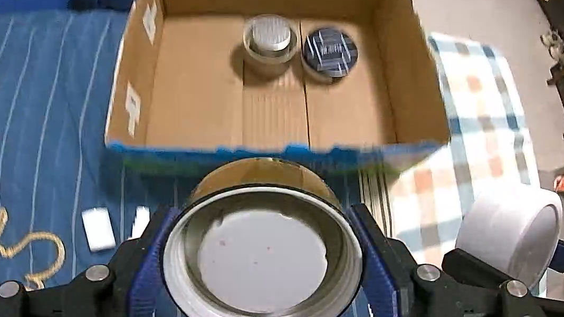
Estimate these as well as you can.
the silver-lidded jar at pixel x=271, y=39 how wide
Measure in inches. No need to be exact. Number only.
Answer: 3
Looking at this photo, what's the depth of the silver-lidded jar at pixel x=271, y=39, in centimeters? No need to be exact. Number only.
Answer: 38
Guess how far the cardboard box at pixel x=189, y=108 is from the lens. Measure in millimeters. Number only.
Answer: 391
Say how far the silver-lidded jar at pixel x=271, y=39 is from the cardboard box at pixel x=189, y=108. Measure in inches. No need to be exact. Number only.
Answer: 5
